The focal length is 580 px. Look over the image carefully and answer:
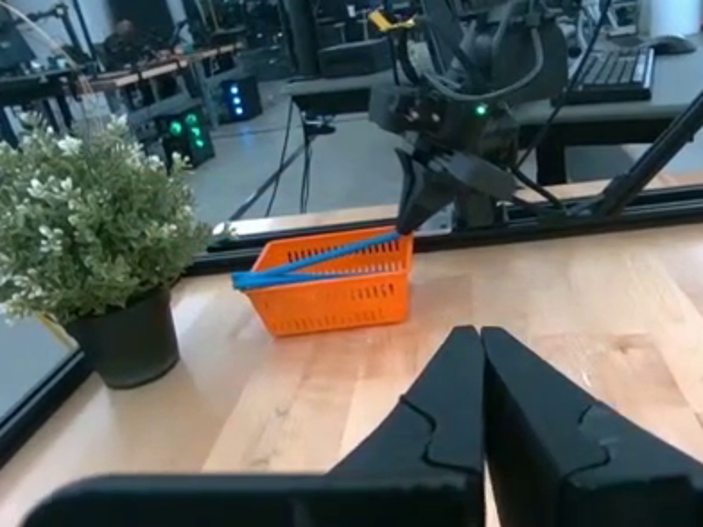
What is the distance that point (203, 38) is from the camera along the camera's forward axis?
490.8 centimetres

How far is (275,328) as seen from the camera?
546 mm

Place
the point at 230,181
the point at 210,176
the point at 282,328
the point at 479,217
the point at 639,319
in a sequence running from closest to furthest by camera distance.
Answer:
the point at 639,319, the point at 282,328, the point at 479,217, the point at 230,181, the point at 210,176

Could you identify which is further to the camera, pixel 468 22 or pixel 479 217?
pixel 479 217

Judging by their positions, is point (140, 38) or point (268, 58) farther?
point (268, 58)

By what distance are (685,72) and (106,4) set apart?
4.581m

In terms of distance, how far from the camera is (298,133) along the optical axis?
4.223 feet

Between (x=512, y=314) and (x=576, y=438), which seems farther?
(x=512, y=314)

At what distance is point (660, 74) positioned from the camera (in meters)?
1.012

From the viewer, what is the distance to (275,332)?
21.62 inches

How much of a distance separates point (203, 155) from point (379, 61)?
4.276 meters

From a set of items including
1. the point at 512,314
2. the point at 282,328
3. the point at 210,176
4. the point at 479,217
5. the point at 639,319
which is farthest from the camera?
the point at 210,176

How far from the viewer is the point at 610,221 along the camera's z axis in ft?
2.018

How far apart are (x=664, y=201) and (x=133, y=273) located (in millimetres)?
560

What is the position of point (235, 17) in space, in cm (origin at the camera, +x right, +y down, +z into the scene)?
(-94.5, -205.8, 496.2)

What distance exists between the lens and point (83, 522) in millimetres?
38

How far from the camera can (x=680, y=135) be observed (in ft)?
1.857

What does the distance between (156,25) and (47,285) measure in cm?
487.6

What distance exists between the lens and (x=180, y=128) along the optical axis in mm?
4946

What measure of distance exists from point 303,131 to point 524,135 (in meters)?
0.505

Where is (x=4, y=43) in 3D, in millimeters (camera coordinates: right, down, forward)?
(-2112, -1356, 3842)

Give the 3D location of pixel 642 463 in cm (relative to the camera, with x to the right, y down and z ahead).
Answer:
(2.9, 2.0, 5.5)

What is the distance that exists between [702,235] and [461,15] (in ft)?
1.120
